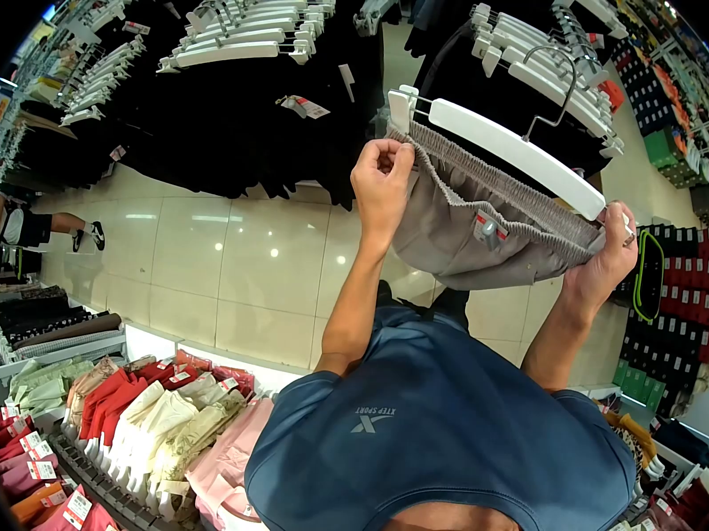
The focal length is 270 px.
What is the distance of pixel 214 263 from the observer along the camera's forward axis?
61.59 inches

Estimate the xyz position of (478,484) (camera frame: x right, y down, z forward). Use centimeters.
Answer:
(9.2, 16.2, 13.8)

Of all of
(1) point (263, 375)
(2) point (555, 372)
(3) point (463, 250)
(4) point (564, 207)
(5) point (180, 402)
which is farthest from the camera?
(1) point (263, 375)

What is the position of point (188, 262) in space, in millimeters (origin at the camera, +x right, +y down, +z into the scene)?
(-1121, -41, 1592)

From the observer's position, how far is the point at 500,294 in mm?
1588

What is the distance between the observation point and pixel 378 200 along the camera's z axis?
0.988 ft

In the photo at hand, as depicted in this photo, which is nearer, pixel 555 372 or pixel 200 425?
pixel 555 372

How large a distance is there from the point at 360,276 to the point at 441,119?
21.5cm

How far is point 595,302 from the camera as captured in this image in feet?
0.645

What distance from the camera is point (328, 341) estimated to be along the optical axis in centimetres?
40.5

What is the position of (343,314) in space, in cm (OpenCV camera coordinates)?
(-1.5, 6.9, 37.8)

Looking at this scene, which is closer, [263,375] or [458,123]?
[458,123]

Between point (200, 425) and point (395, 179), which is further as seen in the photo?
point (200, 425)

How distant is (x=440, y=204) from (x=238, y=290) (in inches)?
56.61

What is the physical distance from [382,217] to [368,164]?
64 millimetres

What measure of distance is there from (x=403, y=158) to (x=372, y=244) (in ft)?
0.357

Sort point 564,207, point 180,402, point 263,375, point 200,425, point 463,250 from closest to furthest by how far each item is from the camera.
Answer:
point 564,207 → point 463,250 → point 200,425 → point 180,402 → point 263,375

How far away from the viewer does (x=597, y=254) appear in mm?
184

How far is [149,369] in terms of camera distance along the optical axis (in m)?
0.901

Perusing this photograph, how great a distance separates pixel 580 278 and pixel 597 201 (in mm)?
85

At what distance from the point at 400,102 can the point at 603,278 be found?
0.887ft

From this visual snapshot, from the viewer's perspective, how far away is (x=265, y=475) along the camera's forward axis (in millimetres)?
176

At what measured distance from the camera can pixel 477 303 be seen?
5.250 ft
